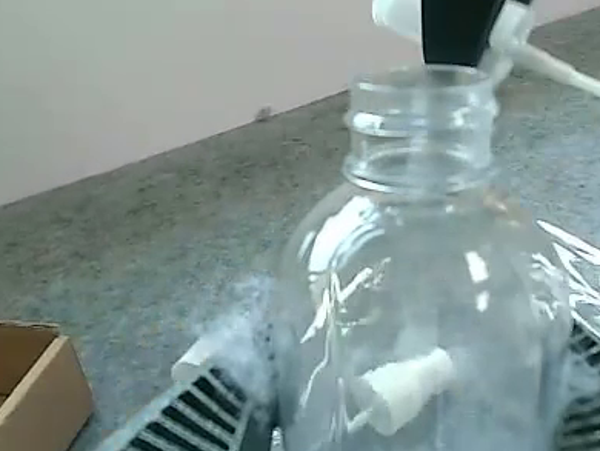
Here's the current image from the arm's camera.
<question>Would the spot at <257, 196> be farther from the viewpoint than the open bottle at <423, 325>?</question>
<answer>yes</answer>
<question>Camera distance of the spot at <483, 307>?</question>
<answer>Close to 9.8 cm.</answer>
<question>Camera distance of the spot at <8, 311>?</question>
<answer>Estimated at 35.7 cm.</answer>
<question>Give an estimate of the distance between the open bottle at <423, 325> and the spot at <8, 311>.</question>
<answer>~30.9 cm</answer>
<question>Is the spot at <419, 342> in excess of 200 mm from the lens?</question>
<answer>no</answer>
